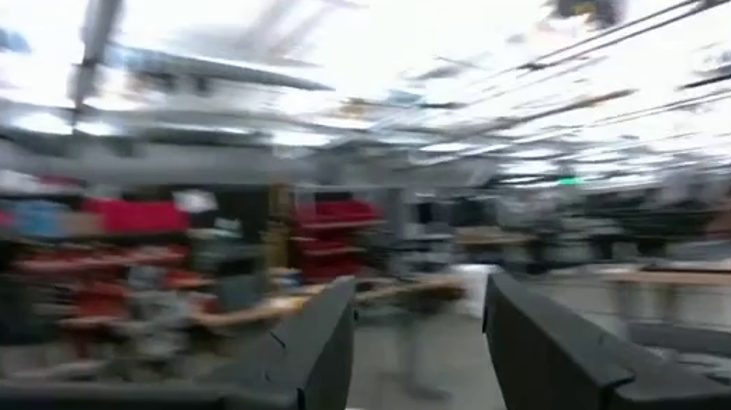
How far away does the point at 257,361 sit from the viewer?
0.064 m

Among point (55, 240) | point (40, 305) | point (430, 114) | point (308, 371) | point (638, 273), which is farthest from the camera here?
point (430, 114)

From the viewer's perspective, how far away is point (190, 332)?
2.345 m

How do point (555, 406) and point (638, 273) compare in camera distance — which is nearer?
point (555, 406)

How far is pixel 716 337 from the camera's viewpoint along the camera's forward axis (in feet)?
6.768

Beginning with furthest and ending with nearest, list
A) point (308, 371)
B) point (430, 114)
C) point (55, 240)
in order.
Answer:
point (430, 114) > point (55, 240) > point (308, 371)

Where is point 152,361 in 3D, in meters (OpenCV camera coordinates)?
(-0.997, 0.735, 2.109)

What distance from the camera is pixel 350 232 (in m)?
5.421

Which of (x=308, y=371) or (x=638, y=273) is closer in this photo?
(x=308, y=371)

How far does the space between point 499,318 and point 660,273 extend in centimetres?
252.8

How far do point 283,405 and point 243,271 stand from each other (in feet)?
7.935

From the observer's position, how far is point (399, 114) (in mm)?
5478

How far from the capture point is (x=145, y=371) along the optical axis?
2093mm

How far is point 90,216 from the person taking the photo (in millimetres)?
2044

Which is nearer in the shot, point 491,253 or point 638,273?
point 638,273

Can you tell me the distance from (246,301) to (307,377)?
241.5 cm

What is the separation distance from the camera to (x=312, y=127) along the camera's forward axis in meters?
5.521

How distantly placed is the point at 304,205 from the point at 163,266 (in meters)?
3.279

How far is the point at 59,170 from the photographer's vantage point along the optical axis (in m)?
4.472

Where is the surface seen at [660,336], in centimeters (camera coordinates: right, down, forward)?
(150.4, 67.1, 225.8)

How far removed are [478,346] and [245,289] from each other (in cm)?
243.4

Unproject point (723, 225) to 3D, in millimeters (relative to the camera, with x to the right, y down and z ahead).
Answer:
(1981, 113, 2452)

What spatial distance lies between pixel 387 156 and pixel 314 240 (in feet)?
5.015
